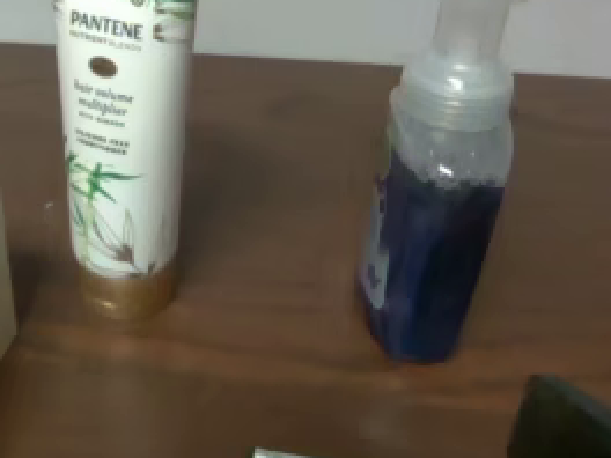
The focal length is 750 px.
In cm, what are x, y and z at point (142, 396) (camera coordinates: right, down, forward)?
(-6.9, 7.1, 31.6)

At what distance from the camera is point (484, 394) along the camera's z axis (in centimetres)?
34.7

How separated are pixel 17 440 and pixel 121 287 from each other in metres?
0.083

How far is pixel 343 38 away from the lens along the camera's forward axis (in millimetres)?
600

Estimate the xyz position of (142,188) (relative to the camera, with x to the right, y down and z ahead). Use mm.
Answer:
(-68, -17, 311)

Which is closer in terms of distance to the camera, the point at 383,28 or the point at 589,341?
the point at 589,341

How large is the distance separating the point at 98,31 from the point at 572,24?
440 millimetres

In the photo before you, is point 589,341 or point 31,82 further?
point 31,82

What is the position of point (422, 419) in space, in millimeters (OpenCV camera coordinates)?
(45, 77, 331)

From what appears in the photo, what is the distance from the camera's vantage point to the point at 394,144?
322mm

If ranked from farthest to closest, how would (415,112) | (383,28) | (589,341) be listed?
(383,28), (589,341), (415,112)

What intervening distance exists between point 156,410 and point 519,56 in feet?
1.430

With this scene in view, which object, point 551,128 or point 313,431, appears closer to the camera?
point 313,431

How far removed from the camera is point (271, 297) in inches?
14.88

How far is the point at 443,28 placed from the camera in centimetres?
30.5

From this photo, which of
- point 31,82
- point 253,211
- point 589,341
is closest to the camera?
point 589,341

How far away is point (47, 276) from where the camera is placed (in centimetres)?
36.6

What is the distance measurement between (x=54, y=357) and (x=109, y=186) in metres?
0.082

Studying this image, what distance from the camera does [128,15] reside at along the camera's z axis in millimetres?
268

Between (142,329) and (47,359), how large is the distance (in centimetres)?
4.6

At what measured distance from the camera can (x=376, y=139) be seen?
0.521 meters

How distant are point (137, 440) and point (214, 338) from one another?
0.067 meters

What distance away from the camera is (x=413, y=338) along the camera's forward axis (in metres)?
0.348
